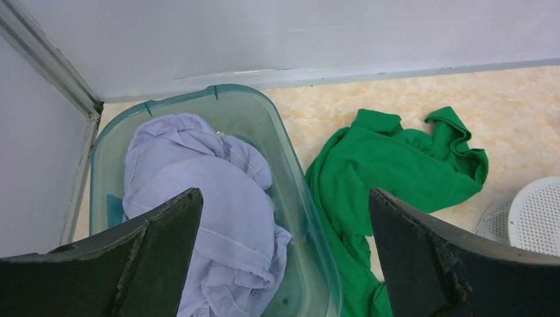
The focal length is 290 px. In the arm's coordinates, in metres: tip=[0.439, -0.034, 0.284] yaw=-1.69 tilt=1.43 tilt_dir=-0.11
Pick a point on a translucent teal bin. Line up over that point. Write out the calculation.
Translucent teal bin: pixel (240, 112)
Where the gripper would land: (288, 279)
Error right in the image: about -0.073 m
Error up in the image: about 0.227 m
Image right, in the arm's axes = (cos(yaw), sin(yaw)) = (cos(-1.69), sin(-1.69)) = (-0.119, -0.993)
Image up, in the arm's axes = (-sin(yaw), cos(yaw)) = (0.993, -0.119)
Move = error right * image right + error up * image up = -0.073 * (-0.119, -0.993) + 0.227 * (0.993, -0.119) = (0.234, 0.045) m
Target = tip + move = (0.439, -0.034) + (0.234, 0.045) = (0.673, 0.011) m
Distance to move = sqrt(0.234^2 + 0.045^2) = 0.238 m
Lined up before moving (within 0.02 m)? 0.238 >= 0.02, so no
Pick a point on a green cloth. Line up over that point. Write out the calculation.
Green cloth: pixel (424, 166)
Where the gripper would land: (288, 279)
Error right in the image: about 0.191 m
Error up in the image: about 0.140 m
Image right, in the arm's axes = (cos(yaw), sin(yaw)) = (cos(-1.69), sin(-1.69)) = (-0.119, -0.993)
Image up, in the arm's axes = (-sin(yaw), cos(yaw)) = (0.993, -0.119)
Move = error right * image right + error up * image up = 0.191 * (-0.119, -0.993) + 0.140 * (0.993, -0.119) = (0.116, -0.206) m
Target = tip + move = (0.439, -0.034) + (0.116, -0.206) = (0.555, -0.240) m
Distance to move = sqrt(0.116^2 + (-0.206)^2) = 0.236 m
Lined up before moving (within 0.02 m)? 0.236 >= 0.02, so no
